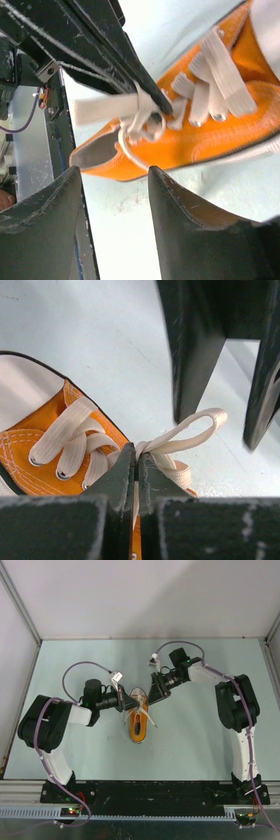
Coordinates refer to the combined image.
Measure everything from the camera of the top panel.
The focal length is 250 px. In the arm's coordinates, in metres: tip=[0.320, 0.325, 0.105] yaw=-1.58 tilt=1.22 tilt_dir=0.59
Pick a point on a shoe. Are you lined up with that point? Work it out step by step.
Shoe: at (227, 134)
Spot straight below the gripper: (189, 164)
Gap right in the picture ≈ 0.034 m
Gap up in the picture ≈ 0.021 m
Picture right, in the arm's axes = (cos(yaw), sin(yaw)) = (cos(-1.58), sin(-1.58)) = (-0.009, -1.000)
Picture up, in the arm's axes = (-sin(yaw), cos(yaw)) = (1.000, -0.009)
Move = gap right × picture right + gap up × picture up = 0.034 × (-0.009, -1.000) + 0.021 × (1.000, -0.009) = (0.021, -0.034) m
Goal = tip + move = (0.320, 0.325) + (0.021, -0.034) = (0.341, 0.291) m
Length of the move = √(0.021² + (-0.034)²) = 0.040 m
Lined up (within 0.02 m)? 0.040 ≥ 0.02, so no
